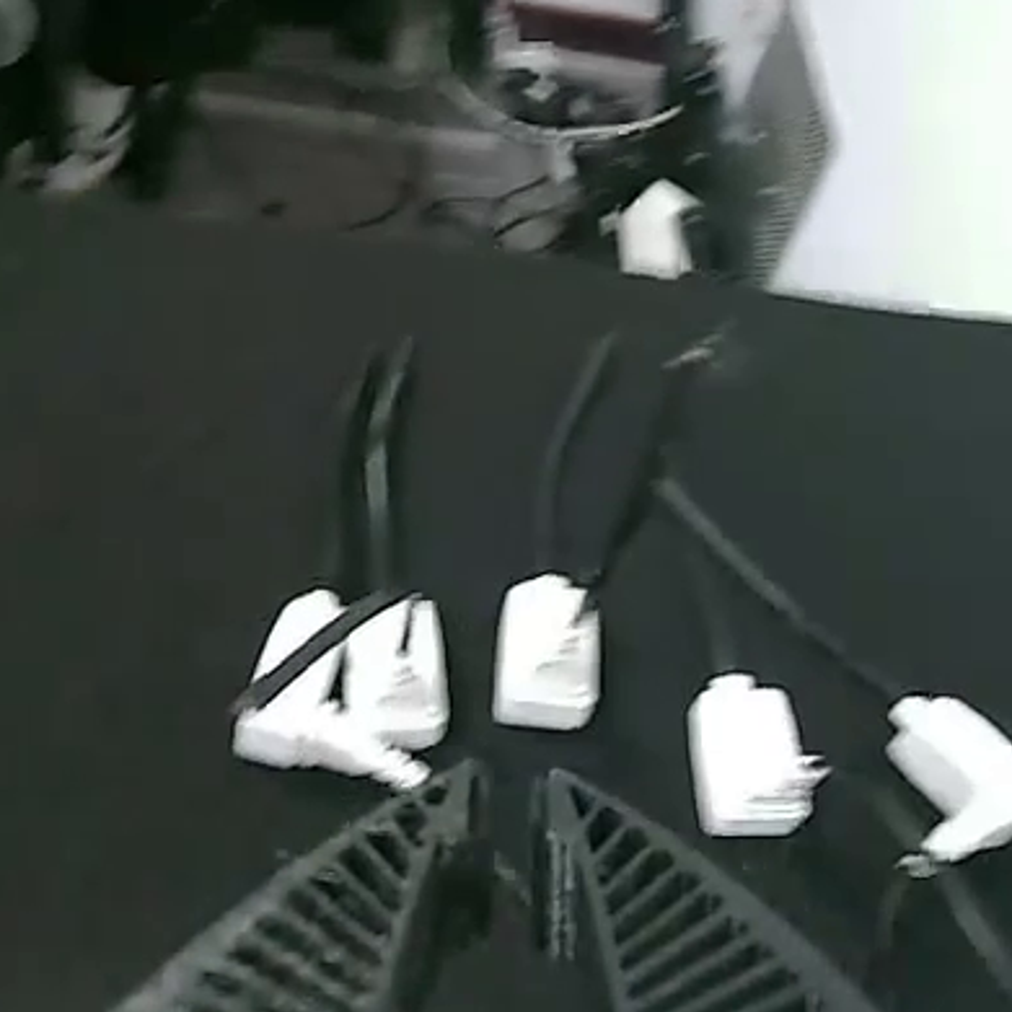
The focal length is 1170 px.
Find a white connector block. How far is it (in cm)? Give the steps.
Pixel: (550, 645)
Endpoints: (543, 729), (555, 574)
Apparent size = √((555 - 543)² + (729 - 574)²) = 155 px
Actual size ≈ 5.6 cm
Distance = focal length × actual size / apparent size = 1170 × 5.6 / 155 = 42.3 cm
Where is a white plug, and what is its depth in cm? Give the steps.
Pixel: (757, 777)
Endpoints: (757, 687), (757, 834)
Apparent size = 834 - 687 = 147 px
Actual size ≈ 4.9 cm
Distance = focal length × actual size / apparent size = 1170 × 4.9 / 147 = 39.0 cm
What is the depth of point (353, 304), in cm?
47.3
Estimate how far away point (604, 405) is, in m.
0.475
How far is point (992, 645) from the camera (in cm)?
45.5
